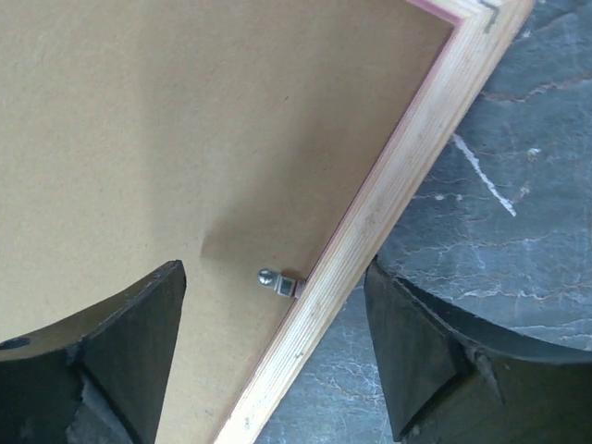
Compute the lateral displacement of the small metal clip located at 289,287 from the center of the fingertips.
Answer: Maybe 0.007 m right.
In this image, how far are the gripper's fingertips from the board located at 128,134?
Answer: approx 0.082 m
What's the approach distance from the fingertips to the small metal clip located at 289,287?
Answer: That'd be 0.005 m.
